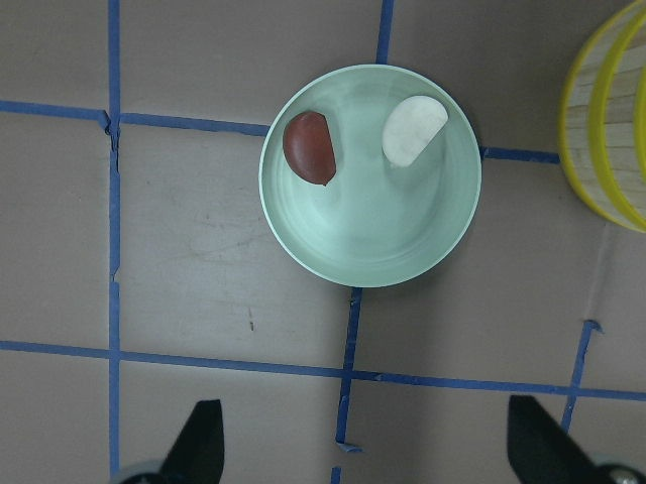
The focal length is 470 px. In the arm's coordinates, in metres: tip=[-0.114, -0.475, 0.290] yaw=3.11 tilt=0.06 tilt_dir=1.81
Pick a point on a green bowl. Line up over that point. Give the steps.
Green bowl: pixel (373, 229)
Spot straight below the gripper: (335, 249)
Error right in the image: about 0.037 m
Error up in the image: about 0.018 m
Image right, in the arm's axes = (cos(yaw), sin(yaw)) = (cos(3.11), sin(3.11)) = (-1.000, 0.032)
Image up, in the arm's axes = (-sin(yaw), cos(yaw)) = (-0.032, -1.000)
Move = error right * image right + error up * image up = 0.037 * (-1.000, 0.032) + 0.018 * (-0.032, -1.000) = (-0.038, -0.017) m
Target = tip + move = (-0.114, -0.475) + (-0.038, -0.017) = (-0.152, -0.492) m
Distance to move = sqrt((-0.038)^2 + (-0.017)^2) = 0.042 m
Lined up already (within 0.02 m)? 0.042 >= 0.02, so no
